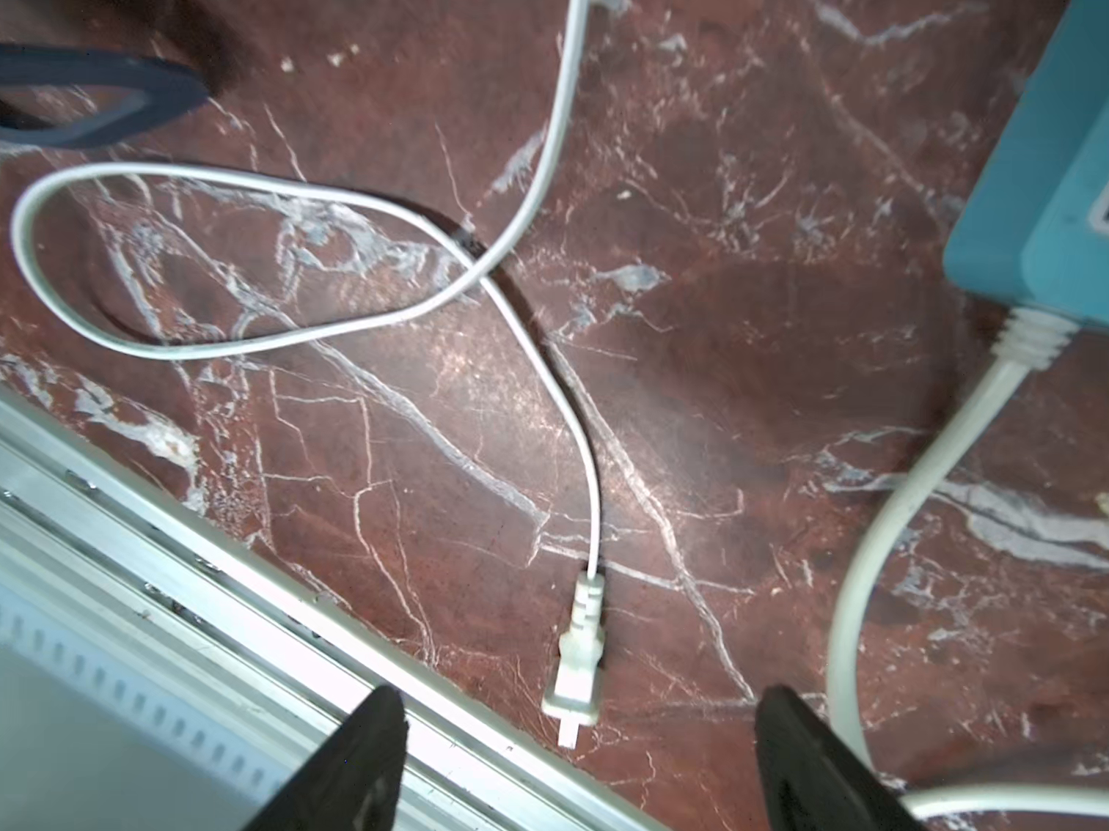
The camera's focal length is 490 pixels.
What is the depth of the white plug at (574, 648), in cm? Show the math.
Real size ≈ 6.1 cm
Edge pixels: (567, 747), (581, 574)
Size in the image = √((581 − 567)² + (747 − 574)²) = 174 px
Distance = focal length × real size ÷ size in the image = 490 × 6.1 ÷ 174 = 17.2 cm
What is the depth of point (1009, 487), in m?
0.15
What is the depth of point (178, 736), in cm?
24.4
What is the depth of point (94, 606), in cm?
22.4
